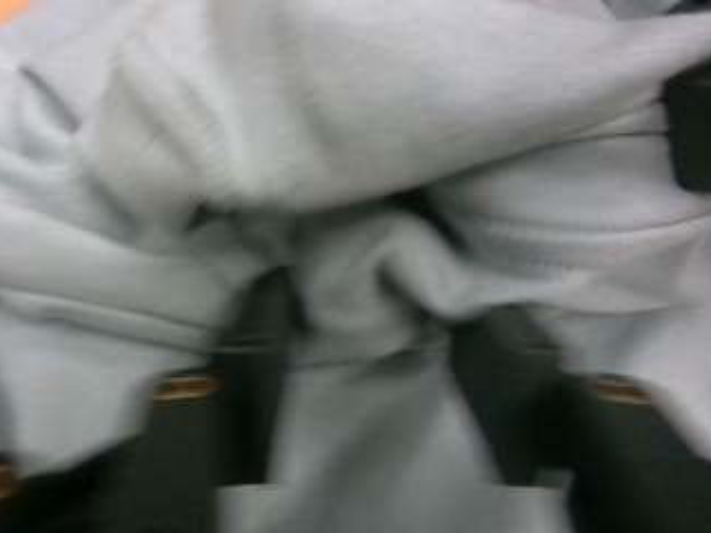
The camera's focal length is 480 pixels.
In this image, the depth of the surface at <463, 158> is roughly 7.1cm.
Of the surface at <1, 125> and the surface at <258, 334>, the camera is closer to the surface at <258, 334>.
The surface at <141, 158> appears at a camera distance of 7.6cm.
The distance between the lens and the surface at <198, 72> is 7.3cm.
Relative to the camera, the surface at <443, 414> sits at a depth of 8.8cm.
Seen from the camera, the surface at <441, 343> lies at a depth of 9.2cm.
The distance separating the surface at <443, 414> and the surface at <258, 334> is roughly 3.8cm.
